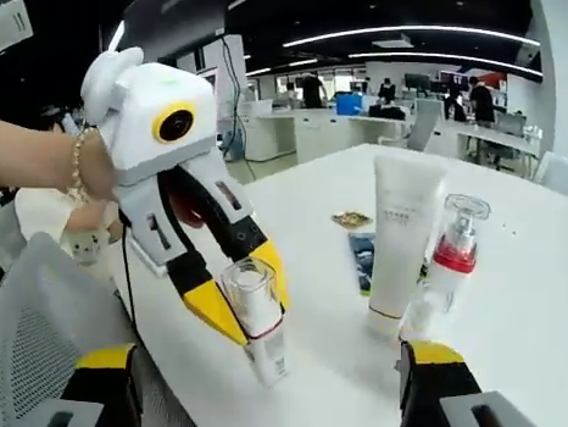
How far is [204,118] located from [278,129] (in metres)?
3.931

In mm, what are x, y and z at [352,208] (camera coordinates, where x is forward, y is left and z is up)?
(562, -153, 14)

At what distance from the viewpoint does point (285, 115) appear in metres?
3.295

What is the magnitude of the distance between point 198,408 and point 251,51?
19.587 ft

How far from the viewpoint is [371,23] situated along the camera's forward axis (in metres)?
3.792

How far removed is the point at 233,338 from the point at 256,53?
593.1 centimetres

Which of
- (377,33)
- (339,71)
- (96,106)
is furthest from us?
(339,71)

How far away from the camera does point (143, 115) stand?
11.5 centimetres

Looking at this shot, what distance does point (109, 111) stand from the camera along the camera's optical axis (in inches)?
4.77

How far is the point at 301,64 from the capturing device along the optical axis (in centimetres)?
505.2

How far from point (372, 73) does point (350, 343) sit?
5967mm

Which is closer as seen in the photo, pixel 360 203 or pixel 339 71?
pixel 360 203

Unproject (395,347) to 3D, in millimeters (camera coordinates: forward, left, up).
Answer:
(235, -124, -142)

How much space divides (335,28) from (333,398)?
5.672 m

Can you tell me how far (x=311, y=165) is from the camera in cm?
91.0

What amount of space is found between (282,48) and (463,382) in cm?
594.6

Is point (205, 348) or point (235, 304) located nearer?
point (235, 304)

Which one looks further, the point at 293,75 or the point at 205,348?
the point at 293,75

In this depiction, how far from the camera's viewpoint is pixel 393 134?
2.532 metres

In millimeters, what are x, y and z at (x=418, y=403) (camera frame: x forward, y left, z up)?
(60, -47, -62)

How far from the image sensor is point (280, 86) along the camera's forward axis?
17.451 feet

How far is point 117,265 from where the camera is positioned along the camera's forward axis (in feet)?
1.403

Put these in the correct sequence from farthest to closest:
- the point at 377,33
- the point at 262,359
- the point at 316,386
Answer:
1. the point at 377,33
2. the point at 316,386
3. the point at 262,359
